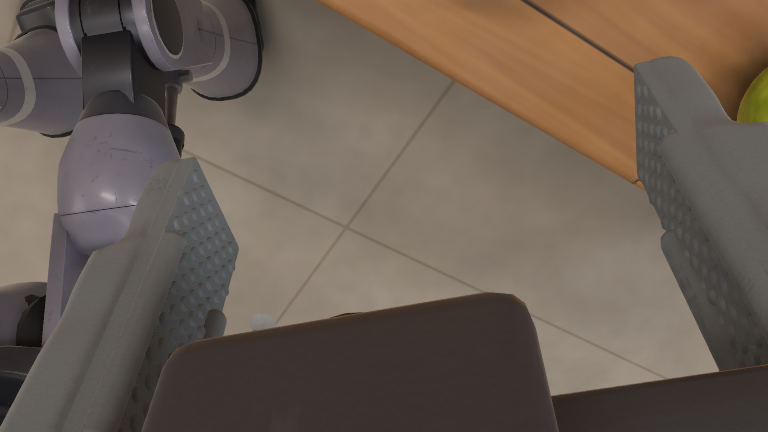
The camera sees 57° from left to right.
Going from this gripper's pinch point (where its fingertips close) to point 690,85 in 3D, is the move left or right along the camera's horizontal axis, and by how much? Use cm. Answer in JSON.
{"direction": "right", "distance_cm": 4.9}

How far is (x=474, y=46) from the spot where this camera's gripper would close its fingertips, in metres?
0.342

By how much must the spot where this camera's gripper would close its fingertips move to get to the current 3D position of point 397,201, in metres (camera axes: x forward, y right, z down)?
(1.266, 0.020, -0.018)

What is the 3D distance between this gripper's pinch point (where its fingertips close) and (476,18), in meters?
0.336

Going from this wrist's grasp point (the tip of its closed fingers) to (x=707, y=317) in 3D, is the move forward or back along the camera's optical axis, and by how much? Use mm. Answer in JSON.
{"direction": "back", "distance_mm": 41}

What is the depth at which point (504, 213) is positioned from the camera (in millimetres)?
1441

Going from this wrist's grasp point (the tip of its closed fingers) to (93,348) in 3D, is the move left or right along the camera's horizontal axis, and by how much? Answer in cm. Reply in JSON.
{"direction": "left", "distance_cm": 5.4}

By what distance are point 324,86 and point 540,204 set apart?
1.645ft

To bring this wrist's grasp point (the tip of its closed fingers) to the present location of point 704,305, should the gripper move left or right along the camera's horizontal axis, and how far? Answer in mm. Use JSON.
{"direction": "right", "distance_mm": 47}

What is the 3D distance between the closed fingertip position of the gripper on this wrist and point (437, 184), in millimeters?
1245

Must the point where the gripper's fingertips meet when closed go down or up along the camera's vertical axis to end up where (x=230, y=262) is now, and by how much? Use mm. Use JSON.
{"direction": "down", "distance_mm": 23}

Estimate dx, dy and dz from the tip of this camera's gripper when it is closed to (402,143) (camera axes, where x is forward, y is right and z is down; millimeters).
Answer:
(1183, 28, -127)

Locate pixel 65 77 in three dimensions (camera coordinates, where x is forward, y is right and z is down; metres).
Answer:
(1.082, -0.492, -0.214)

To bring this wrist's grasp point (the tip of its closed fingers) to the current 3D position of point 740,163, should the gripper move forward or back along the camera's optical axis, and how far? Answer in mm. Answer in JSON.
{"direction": "back", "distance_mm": 49}

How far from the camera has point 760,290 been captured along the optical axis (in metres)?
0.090

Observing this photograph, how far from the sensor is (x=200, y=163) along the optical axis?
137.0 cm

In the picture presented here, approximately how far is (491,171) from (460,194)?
8.0 centimetres

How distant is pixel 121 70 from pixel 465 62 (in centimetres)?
39.8

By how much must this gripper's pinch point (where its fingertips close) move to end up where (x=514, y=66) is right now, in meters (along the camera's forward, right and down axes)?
(0.329, 0.083, -0.092)

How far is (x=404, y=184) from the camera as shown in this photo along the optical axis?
1398 mm
